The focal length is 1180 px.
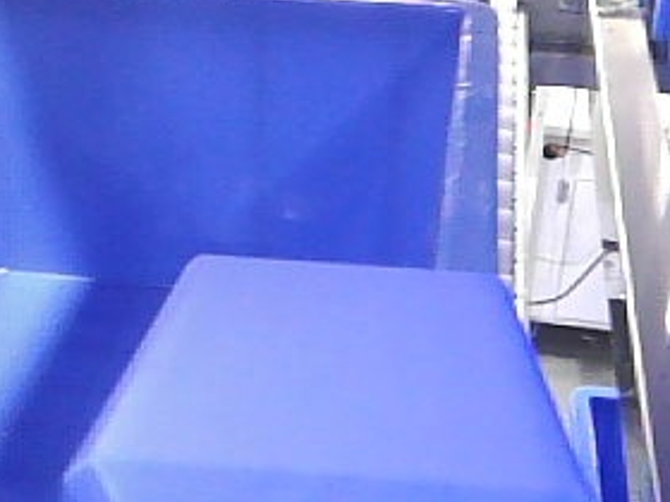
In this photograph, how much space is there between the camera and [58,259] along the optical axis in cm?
63.1

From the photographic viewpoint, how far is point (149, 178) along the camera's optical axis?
0.600m

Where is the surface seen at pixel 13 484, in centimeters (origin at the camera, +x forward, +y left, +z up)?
(49.9, 13.7, -10.0)

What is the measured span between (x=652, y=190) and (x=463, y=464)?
634 mm

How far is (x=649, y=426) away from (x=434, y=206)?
0.150m

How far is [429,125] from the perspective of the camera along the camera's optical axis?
567 mm

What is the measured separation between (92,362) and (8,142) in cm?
12.1

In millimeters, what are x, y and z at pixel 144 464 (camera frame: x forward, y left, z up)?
(95, 15, -17)

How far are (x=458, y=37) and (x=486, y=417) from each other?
0.453 metres

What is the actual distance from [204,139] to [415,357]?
47.4cm

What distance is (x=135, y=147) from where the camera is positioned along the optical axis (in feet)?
1.939

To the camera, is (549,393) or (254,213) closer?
(549,393)

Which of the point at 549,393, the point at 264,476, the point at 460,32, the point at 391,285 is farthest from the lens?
the point at 460,32

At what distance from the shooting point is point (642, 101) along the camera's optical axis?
2.647ft

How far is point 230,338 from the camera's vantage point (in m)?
0.122

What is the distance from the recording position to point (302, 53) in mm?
557

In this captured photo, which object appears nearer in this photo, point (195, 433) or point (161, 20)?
point (195, 433)

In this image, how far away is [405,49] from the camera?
0.550 metres

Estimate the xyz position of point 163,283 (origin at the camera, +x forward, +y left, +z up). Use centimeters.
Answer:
(63.1, 9.1, -1.8)

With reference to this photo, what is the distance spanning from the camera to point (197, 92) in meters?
0.572

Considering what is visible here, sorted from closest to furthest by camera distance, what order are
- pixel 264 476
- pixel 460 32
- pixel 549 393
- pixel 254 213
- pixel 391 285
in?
pixel 264 476
pixel 549 393
pixel 391 285
pixel 460 32
pixel 254 213

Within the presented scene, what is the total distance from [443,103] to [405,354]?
0.449 metres

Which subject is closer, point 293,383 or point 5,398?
point 293,383
